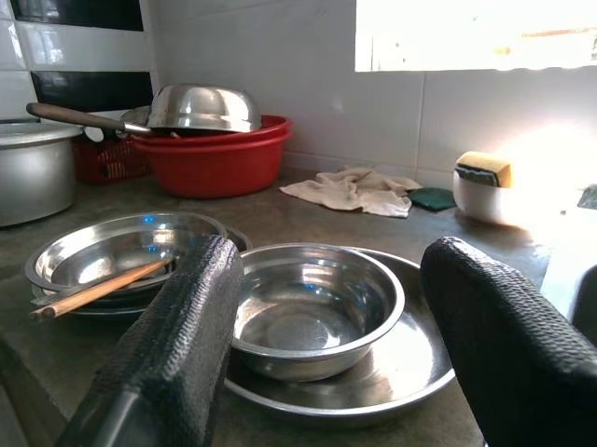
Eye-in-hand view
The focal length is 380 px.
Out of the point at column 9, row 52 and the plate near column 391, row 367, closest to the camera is the plate near column 391, row 367.
